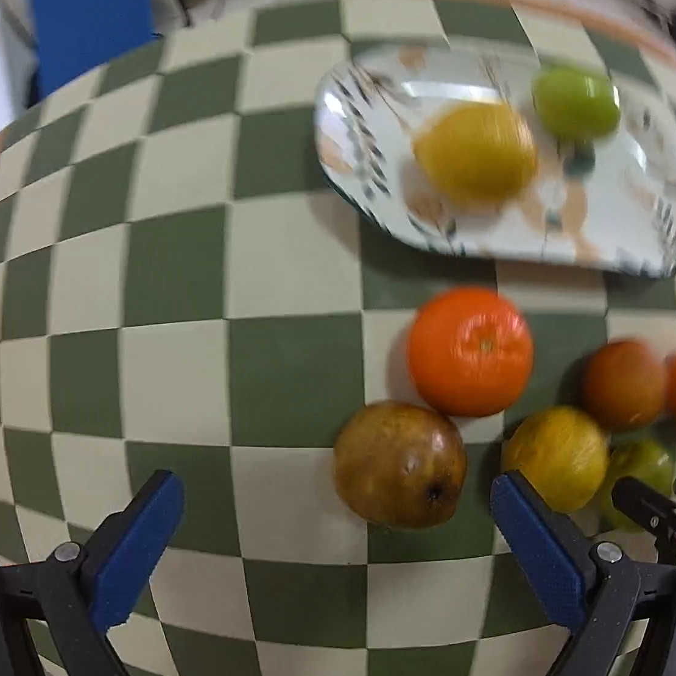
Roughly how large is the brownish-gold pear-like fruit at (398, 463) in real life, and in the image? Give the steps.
Real size ≈ 6.1 cm
Endpoints: (384, 526), (412, 404)
Size in the image = √((412 − 384)² + (526 − 404)²) = 125 px
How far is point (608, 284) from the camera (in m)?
0.199
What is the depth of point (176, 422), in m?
0.223
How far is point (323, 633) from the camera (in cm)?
21.2
